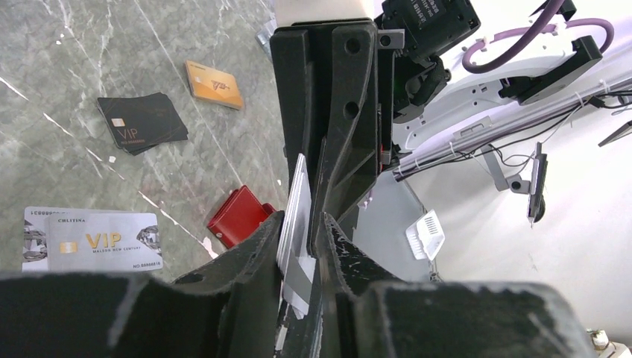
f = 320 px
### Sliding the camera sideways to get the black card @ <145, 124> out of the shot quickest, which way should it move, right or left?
right

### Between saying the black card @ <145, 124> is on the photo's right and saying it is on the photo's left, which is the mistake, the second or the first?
the first

